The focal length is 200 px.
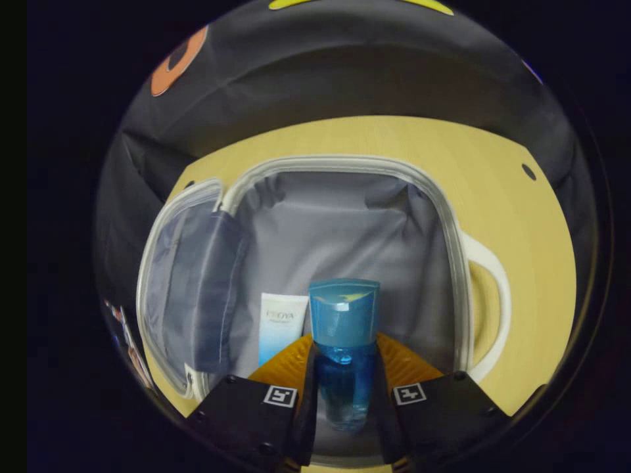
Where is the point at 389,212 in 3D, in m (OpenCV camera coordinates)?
(0.087, -0.034, 0.225)

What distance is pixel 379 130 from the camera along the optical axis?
351mm

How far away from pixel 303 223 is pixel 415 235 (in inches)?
5.27

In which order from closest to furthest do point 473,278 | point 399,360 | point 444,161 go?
point 399,360 → point 473,278 → point 444,161

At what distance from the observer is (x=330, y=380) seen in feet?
0.299

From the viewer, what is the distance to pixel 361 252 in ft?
0.703

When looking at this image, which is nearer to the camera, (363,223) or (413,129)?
(363,223)

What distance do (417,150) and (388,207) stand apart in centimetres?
21.7

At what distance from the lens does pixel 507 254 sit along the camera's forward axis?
183mm

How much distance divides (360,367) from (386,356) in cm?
1.8

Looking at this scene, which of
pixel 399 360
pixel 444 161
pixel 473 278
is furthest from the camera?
pixel 444 161

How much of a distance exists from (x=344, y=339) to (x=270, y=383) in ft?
0.184

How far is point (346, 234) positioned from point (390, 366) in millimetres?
170

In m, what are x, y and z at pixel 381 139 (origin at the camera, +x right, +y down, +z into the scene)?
(0.124, -0.229, 0.341)

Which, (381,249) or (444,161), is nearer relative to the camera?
(381,249)

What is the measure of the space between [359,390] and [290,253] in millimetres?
184

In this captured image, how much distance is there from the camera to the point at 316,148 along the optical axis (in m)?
0.344

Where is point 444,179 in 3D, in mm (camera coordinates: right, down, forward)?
(214, -118, 274)

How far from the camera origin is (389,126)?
352mm

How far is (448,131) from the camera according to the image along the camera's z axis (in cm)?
33.0

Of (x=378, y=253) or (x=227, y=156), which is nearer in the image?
(x=378, y=253)

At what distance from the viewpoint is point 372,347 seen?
0.346ft

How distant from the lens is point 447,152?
0.307m
